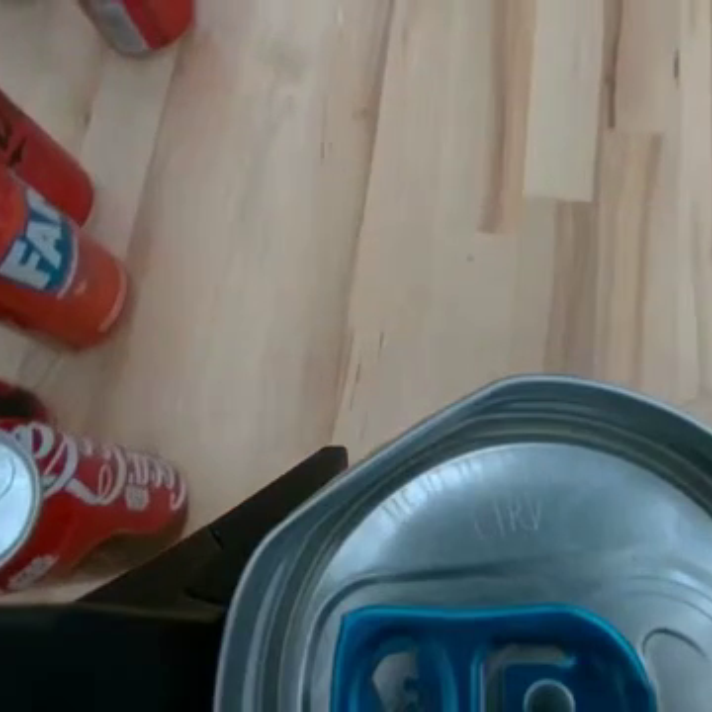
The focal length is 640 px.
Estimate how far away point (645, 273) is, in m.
0.368
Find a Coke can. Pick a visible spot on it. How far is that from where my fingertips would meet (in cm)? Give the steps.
Where the fingertips would meet: at (499, 469), depth ≈ 10.9 cm
Coke can: at (14, 495), depth ≈ 22.4 cm
Ahead = object depth − fingertip depth = 22.4 − 10.9 = 11.5 cm
Right of the fingertips ≈ -16.0 cm
Down from the fingertips ≈ 2.9 cm
Total distance = √(ahead² + right² + down²) = √(11.5² + (-16.0)² + 2.9²) = 19.9 cm
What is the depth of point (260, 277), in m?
0.374
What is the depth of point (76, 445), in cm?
25.3
